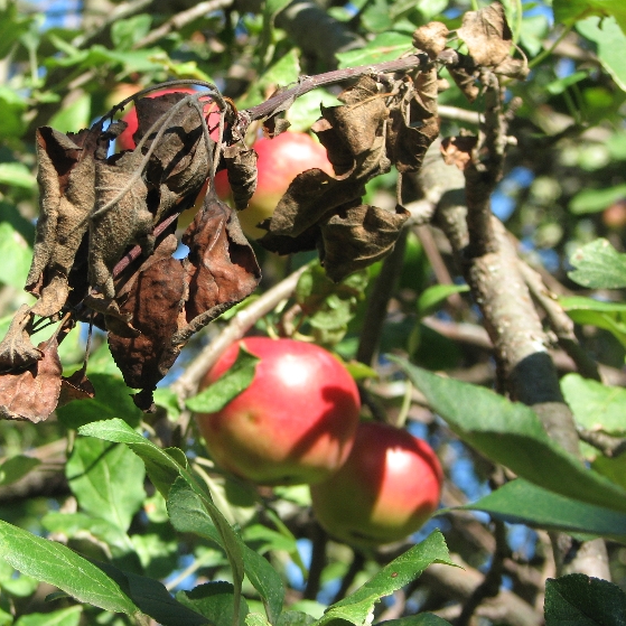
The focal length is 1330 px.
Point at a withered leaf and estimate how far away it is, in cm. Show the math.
Position in the image: (62, 212)
Edges: (44, 315), (73, 136)
Span in the image = sqrt((73 - 44)**2 + (315 - 136)**2) = 181 px
Physical span ~ 6.2 cm
Distance = focal length * physical span / span in the image = 1330 * 6.2 / 181 = 45.6 cm
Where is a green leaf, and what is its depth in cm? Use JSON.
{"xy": [56, 566], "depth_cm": 47.5}
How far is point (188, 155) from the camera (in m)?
0.46
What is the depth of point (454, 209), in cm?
68.7
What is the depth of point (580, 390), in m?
0.70
